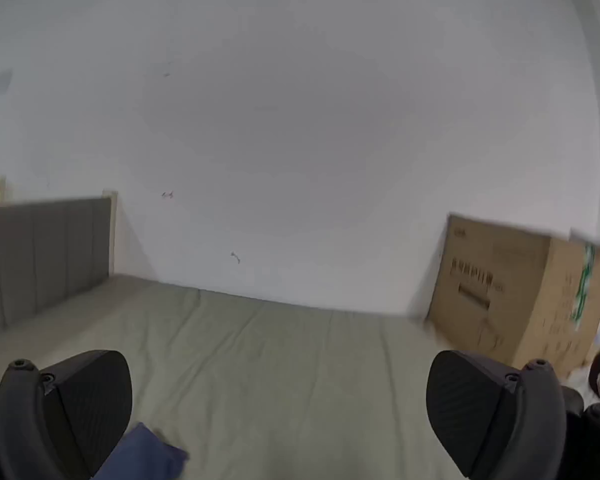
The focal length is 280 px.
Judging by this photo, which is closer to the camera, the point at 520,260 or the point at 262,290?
the point at 520,260

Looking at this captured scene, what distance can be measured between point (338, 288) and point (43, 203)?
3.820ft

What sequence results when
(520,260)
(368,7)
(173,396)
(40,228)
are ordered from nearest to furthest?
(173,396) < (40,228) < (520,260) < (368,7)

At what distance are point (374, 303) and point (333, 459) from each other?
86.5cm

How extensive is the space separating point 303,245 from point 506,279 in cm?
79.2

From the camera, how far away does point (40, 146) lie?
983mm

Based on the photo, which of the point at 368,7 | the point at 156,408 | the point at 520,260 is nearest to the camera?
the point at 156,408

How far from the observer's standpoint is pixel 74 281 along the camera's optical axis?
0.81 meters

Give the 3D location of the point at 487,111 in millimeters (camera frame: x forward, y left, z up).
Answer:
(1125, -947, 621)

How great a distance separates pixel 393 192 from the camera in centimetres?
117.0

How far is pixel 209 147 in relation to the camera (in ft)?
3.55

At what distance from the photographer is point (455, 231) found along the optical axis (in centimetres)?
115.3

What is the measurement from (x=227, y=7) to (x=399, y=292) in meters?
1.53

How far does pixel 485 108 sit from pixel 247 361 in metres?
1.50

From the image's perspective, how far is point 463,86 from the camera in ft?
3.61

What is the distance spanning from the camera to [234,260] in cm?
116.8

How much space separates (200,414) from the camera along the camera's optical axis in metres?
0.49

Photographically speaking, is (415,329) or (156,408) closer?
(156,408)

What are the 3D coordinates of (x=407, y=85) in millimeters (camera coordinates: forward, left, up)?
(1089, -493, 681)

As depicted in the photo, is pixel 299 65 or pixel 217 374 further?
pixel 299 65

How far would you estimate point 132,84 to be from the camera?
994mm

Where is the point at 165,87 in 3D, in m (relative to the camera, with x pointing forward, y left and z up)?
(1.014, 0.575, 0.660)

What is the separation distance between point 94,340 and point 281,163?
0.92 metres
